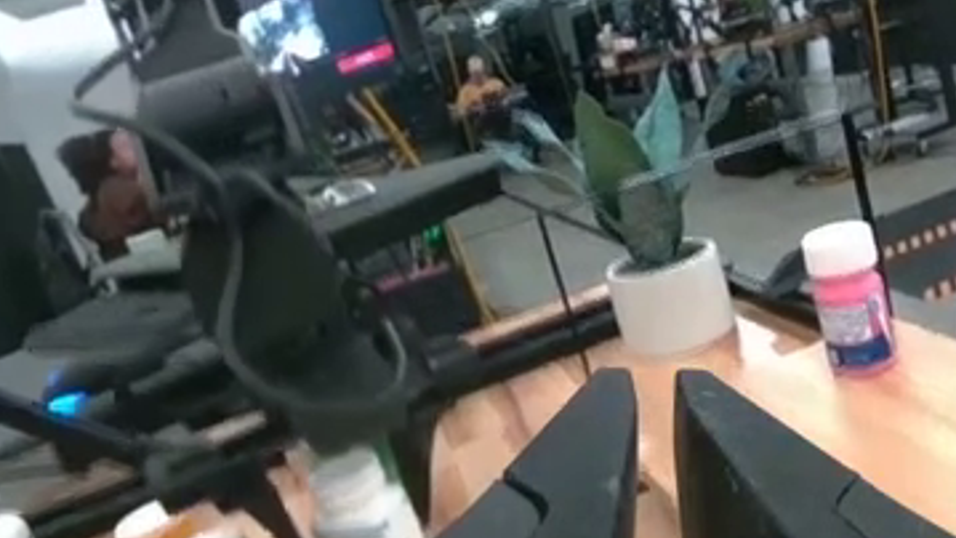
does the bottle @ [837, 246] fall within 40 inches of gripper tips
(Y/N) Y
